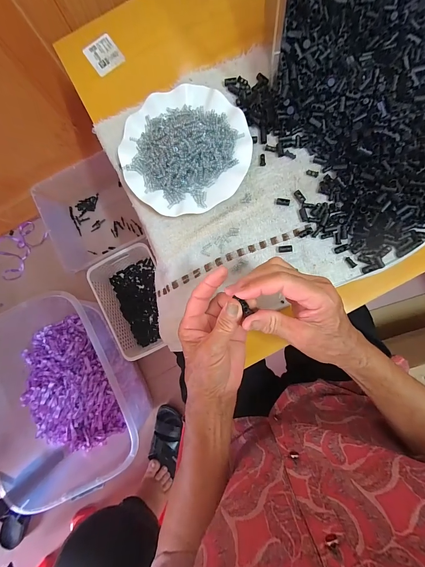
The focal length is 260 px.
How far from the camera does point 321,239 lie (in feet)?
1.204

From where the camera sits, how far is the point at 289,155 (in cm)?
37.5

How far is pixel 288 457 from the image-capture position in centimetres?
29.4

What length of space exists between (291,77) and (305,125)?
0.062m

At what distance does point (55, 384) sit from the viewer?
758 millimetres

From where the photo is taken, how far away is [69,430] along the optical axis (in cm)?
74.4

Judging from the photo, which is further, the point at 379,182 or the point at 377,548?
the point at 379,182

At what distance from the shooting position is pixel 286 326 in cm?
25.1

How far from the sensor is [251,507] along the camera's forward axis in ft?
0.797

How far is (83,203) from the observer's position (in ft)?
2.967

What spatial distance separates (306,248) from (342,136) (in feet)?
0.516

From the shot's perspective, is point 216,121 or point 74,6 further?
point 74,6

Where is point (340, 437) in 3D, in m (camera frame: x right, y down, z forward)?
(0.148, 0.178, 0.301)

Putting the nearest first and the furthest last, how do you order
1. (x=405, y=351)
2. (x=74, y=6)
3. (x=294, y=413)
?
(x=294, y=413)
(x=74, y=6)
(x=405, y=351)

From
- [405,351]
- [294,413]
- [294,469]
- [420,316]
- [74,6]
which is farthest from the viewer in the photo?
[420,316]

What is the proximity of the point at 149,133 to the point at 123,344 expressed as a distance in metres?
0.594

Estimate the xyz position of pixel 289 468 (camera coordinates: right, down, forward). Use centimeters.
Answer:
(8.5, 20.3, 28.5)

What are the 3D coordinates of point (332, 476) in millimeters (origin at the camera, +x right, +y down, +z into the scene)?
(123, 198, 268)

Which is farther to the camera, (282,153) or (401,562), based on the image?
(282,153)

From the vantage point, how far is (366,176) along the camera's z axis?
0.341 meters

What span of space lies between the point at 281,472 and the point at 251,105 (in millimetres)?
466

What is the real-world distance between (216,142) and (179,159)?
2.20 inches

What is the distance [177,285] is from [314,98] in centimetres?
31.4
